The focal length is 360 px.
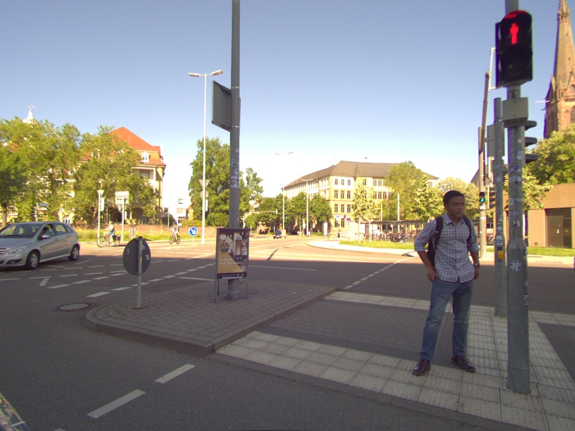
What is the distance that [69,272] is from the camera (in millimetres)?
11227

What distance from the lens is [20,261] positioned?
11487 millimetres

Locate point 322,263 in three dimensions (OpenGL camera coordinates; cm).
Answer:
(130, -176, -1347)

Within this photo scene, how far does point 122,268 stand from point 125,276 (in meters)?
2.12

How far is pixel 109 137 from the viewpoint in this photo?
60555mm

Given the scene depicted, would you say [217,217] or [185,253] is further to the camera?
[217,217]

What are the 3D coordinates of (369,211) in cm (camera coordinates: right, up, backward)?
(885, 38, -3909)

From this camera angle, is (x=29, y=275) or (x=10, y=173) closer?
(x=29, y=275)

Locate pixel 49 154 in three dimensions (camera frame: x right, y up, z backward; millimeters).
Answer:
(-39087, 9617, -57161)

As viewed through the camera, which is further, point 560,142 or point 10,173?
point 560,142

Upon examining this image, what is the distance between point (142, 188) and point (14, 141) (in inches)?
798

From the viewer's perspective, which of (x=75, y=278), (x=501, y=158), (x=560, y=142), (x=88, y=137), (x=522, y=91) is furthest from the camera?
(x=560, y=142)

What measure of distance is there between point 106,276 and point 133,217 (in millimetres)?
69984

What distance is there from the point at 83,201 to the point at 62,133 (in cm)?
1173

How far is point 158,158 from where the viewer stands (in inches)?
3066

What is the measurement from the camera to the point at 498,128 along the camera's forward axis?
19.7 ft

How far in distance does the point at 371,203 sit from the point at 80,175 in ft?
172

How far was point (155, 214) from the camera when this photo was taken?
65.2 metres

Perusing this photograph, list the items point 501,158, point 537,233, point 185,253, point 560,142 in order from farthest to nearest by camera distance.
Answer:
point 560,142 > point 537,233 > point 185,253 > point 501,158

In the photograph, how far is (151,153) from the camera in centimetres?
7737

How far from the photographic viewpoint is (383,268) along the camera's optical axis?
1232 cm

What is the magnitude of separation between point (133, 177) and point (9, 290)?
189 ft

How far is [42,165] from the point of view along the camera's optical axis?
179 ft
